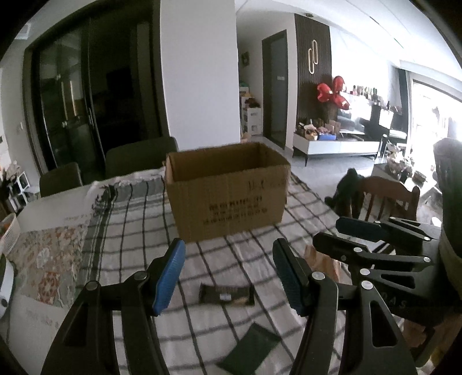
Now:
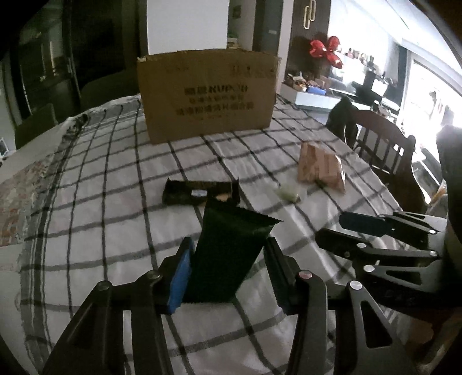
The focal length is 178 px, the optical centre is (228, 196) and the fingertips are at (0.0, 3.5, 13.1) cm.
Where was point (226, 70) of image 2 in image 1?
[243, 187]
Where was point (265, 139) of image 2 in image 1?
[277, 237]
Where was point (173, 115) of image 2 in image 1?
[200, 224]
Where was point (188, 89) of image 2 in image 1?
[212, 206]
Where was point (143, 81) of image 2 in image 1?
[174, 199]
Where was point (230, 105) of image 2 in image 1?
[247, 213]
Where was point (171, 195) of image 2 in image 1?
[204, 297]
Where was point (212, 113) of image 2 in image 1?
[232, 220]
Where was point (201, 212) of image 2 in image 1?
[227, 311]
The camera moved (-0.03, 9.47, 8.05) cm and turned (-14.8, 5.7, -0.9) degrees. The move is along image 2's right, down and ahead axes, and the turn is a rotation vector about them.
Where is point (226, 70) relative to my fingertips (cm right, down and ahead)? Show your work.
Match in image 1: (243, 187)
Lens distortion: too large to triangulate
Depth: about 21.8 cm
Right of the camera: about -0.3 cm
Down from the camera: about -18.9 cm
From the fingertips = (right, down, depth) - fingertips = (-0.3, -18.9, 21.8) - (0.0, 3.5, 13.1) = (-0.3, -22.4, 8.7) cm
Between the fingers? no
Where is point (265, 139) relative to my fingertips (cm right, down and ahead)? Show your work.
Match in image 1: (277, 237)
Lens distortion: too large to triangulate
Depth: about 30.5 cm
Right of the camera: about 6.6 cm
Down from the camera: about -10.3 cm
From the fingertips = (right, down, depth) - fingertips = (6.6, -10.3, 30.5) - (0.0, 3.5, 13.1) = (6.6, -13.8, 17.4) cm
Between the fingers? no
